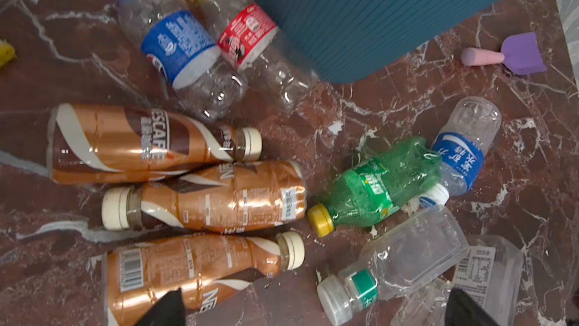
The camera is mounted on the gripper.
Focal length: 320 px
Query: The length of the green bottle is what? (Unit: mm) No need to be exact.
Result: 161
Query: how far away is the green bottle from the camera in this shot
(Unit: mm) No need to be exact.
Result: 333
